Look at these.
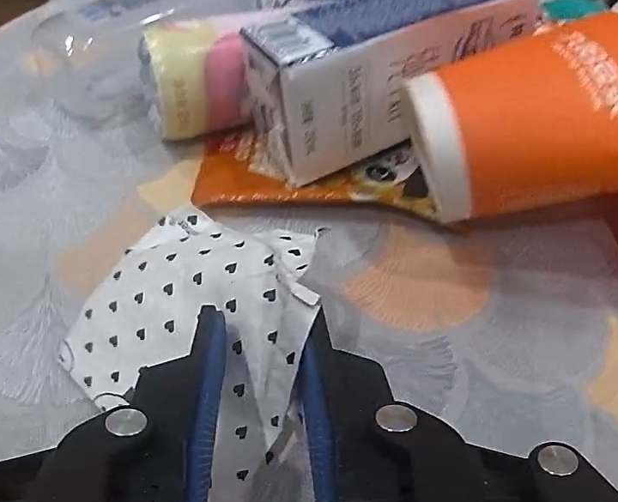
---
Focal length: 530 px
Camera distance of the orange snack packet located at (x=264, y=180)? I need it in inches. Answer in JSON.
{"estimate_in": 8.3}

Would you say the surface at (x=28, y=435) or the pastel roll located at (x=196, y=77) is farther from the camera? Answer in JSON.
{"estimate": "pastel roll located at (x=196, y=77)"}

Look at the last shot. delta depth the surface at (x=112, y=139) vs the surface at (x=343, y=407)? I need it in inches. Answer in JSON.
{"estimate_in": 5.8}

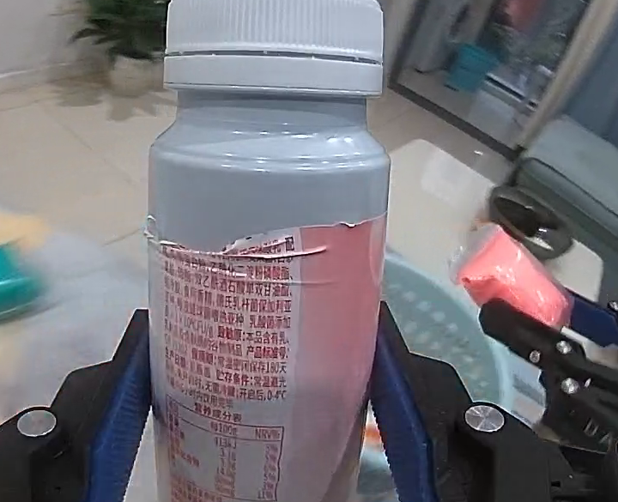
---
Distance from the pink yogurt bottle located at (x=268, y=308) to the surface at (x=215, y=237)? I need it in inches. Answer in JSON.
{"estimate_in": 0.6}

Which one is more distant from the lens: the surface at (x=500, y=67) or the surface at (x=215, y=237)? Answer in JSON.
{"estimate": "surface at (x=500, y=67)"}

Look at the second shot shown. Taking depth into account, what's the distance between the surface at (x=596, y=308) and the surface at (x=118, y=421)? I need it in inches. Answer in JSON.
{"estimate_in": 9.2}

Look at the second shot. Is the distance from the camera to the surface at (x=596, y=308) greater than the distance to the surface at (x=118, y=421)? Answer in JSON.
{"estimate": true}

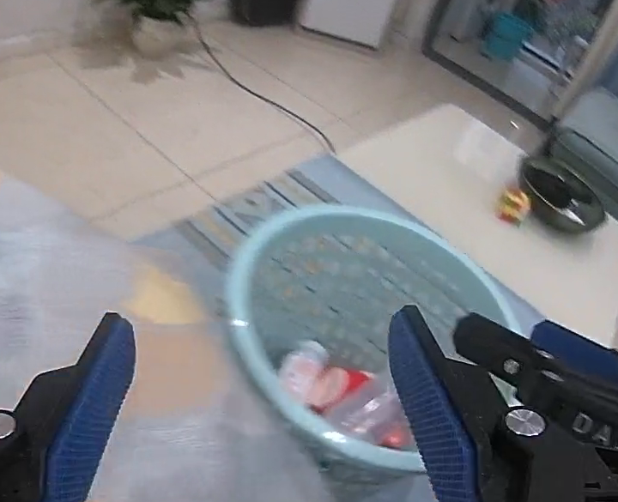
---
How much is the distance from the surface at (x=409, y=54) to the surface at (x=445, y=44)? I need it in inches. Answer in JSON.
{"estimate_in": 21.4}

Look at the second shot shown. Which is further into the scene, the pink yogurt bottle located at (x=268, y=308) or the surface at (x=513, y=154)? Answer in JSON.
{"estimate": "surface at (x=513, y=154)"}

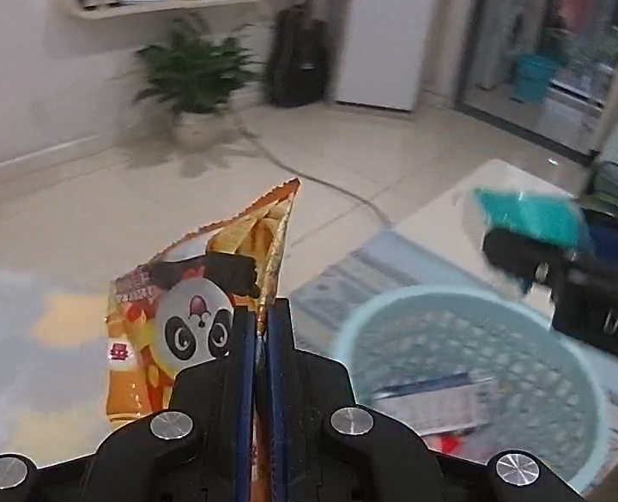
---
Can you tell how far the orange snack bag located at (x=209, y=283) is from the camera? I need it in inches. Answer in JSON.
{"estimate_in": 5.4}

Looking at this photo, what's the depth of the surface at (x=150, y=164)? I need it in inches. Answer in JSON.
{"estimate_in": 76.4}

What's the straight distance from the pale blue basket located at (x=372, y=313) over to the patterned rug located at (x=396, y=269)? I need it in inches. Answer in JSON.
{"estimate_in": 20.0}

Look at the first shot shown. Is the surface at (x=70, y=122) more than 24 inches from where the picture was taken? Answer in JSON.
{"estimate": false}

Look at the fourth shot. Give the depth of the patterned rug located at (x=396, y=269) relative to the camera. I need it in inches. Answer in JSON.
{"estimate_in": 38.9}

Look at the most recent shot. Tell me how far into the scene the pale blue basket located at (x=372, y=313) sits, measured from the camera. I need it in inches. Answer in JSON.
{"estimate_in": 19.3}

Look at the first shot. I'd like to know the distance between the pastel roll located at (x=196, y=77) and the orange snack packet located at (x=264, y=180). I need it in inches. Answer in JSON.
{"estimate_in": 2.0}

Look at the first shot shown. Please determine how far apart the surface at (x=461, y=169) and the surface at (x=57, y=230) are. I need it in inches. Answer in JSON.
{"estimate_in": 6.1}

